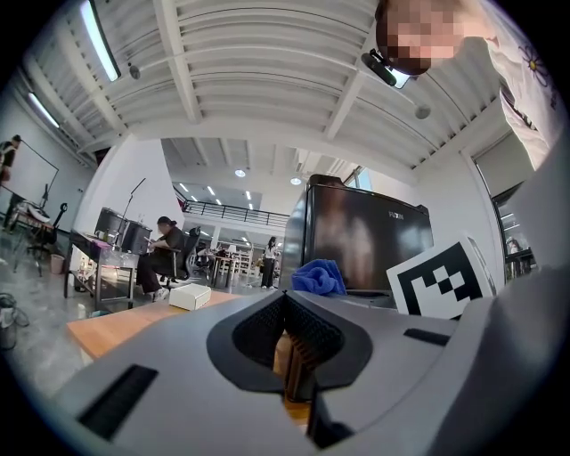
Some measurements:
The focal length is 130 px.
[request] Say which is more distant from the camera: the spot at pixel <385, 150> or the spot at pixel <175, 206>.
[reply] spot at pixel <175, 206>
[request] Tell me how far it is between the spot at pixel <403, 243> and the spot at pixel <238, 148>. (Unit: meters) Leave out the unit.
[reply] 5.41
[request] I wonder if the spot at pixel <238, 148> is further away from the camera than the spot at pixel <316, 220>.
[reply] Yes.
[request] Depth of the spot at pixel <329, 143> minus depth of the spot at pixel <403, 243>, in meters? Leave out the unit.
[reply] 1.43
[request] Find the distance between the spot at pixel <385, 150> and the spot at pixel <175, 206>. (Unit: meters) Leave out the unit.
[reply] 5.88
